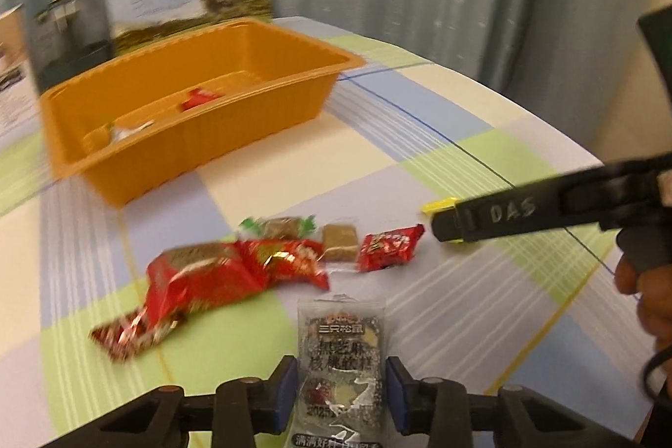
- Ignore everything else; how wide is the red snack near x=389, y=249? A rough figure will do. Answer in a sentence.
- Measured across, the red snack near x=389, y=249 comes to 2 centimetres.
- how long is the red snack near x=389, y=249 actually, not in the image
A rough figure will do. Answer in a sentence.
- The estimated length of the red snack near x=389, y=249 is 3 centimetres.
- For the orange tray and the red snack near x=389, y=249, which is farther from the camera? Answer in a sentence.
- In terms of distance to the camera, between the orange tray and the red snack near x=389, y=249 the larger belongs to the orange tray.
